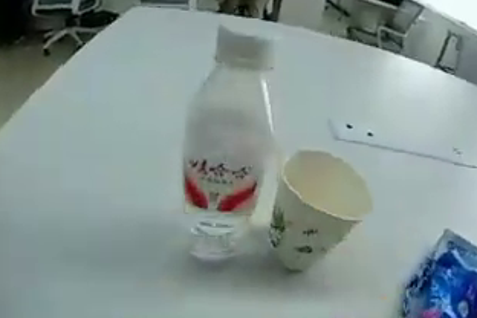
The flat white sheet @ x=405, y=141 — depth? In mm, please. 470 mm, roughly.
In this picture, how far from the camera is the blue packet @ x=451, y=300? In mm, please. Looks like 227 mm.
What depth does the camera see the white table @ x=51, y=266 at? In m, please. Somewhere near 0.220 m.
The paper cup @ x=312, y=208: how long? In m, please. Probably 0.088 m.
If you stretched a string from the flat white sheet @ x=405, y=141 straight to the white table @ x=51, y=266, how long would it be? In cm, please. Approximately 50.4 cm.
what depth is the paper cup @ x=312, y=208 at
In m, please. Its depth is about 0.204 m.
